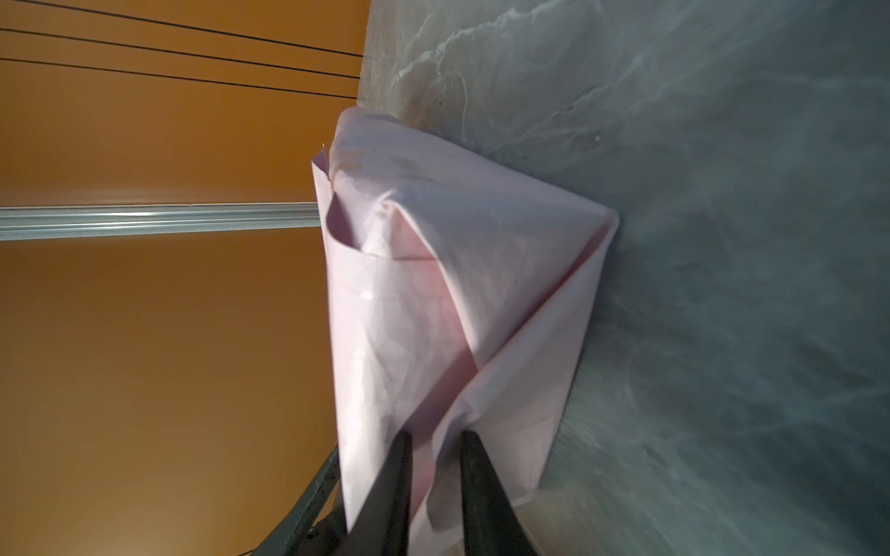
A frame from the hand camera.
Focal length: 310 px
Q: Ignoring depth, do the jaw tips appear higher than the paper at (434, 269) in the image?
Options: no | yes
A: no
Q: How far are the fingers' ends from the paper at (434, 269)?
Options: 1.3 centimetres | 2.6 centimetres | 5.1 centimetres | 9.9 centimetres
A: 5.1 centimetres
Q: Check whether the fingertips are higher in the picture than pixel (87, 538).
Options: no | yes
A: yes
